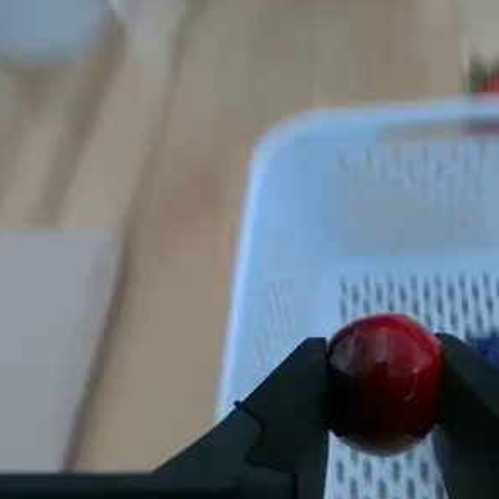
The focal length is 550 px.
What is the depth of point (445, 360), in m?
0.092
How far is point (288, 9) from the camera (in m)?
0.396
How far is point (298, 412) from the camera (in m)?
0.072
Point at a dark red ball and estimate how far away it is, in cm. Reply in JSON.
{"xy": [384, 353], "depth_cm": 9.0}
